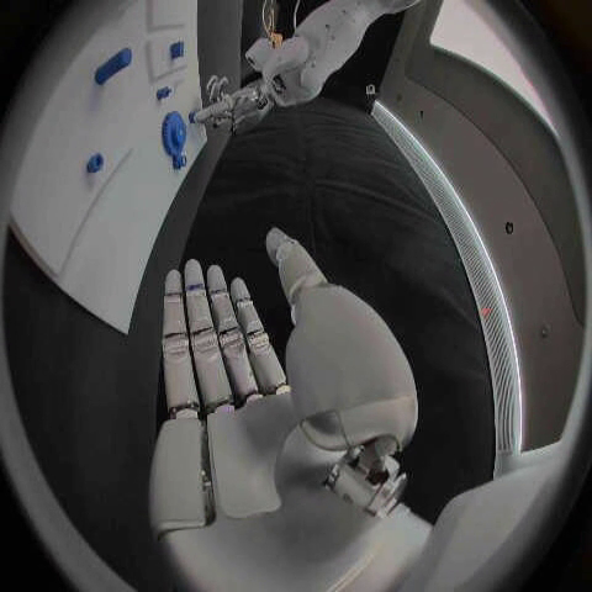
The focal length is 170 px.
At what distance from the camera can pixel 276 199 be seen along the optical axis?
79.9cm

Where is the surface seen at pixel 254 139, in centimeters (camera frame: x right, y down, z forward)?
(-27.2, -92.4, 100.4)

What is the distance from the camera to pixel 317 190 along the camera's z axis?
85.5 centimetres

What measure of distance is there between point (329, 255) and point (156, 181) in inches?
25.76

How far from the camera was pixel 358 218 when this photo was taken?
2.681ft

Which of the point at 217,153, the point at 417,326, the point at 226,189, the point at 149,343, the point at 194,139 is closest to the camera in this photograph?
the point at 149,343

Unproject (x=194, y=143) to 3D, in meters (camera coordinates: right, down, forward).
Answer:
(-0.210, -0.263, 0.263)

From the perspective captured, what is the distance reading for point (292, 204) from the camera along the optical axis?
797 millimetres

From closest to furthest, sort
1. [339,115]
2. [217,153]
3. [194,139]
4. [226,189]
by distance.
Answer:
[194,139] < [217,153] < [226,189] < [339,115]

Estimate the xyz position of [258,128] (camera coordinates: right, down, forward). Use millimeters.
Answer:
(-268, -1084, 1069)

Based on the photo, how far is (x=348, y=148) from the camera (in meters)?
1.098

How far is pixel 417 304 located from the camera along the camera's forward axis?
27.18 inches

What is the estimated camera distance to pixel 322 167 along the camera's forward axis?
946 millimetres

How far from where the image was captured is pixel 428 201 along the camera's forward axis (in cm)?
102.6

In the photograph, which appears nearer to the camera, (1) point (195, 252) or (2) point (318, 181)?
(1) point (195, 252)

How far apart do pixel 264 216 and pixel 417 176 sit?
1.505 m

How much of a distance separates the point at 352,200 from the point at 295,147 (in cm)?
53.8

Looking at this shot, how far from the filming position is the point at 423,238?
2.793ft

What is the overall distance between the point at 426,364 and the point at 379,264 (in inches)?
17.81

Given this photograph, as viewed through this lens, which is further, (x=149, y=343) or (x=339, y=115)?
(x=339, y=115)

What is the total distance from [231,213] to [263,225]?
17.5 cm

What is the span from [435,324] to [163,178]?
110.6 cm

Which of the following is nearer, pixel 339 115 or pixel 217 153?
pixel 217 153
